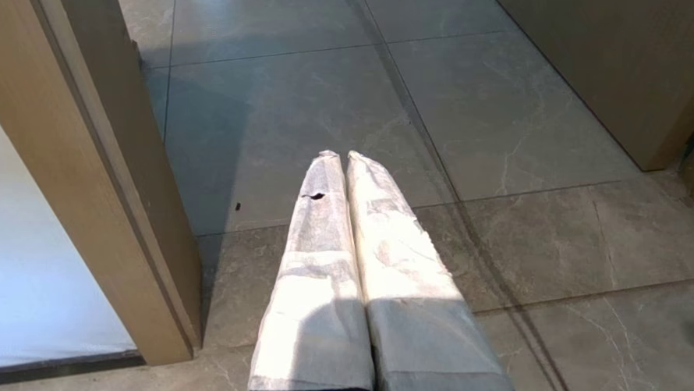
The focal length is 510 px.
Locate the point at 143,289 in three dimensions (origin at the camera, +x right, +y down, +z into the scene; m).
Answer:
(-0.258, 0.119, 0.626)

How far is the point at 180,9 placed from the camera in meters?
1.58

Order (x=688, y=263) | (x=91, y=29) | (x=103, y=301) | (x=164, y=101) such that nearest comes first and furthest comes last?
(x=91, y=29) < (x=103, y=301) < (x=688, y=263) < (x=164, y=101)

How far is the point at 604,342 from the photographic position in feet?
2.81

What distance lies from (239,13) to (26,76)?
4.134 feet

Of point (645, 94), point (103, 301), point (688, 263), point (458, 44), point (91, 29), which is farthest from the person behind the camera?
point (458, 44)

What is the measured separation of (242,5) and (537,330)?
4.196 feet

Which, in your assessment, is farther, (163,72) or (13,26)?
(163,72)

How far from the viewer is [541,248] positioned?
38.60 inches

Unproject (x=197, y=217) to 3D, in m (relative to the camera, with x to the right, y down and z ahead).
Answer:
(-0.297, 0.044, 0.995)

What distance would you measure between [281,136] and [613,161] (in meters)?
0.72

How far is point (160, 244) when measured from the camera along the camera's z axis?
0.61 m

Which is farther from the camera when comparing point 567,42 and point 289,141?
point 567,42

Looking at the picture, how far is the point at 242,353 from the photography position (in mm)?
807

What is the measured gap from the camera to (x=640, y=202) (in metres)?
1.07

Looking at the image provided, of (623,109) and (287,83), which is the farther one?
(287,83)

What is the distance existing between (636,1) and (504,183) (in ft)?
1.45

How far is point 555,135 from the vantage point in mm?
1204

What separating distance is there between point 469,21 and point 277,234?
3.160 ft

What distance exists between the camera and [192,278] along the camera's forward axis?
0.81m

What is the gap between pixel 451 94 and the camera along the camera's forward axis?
130.3 centimetres

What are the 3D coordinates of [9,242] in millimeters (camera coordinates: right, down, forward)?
(-378, 53, 539)

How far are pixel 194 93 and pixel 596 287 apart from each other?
3.238ft
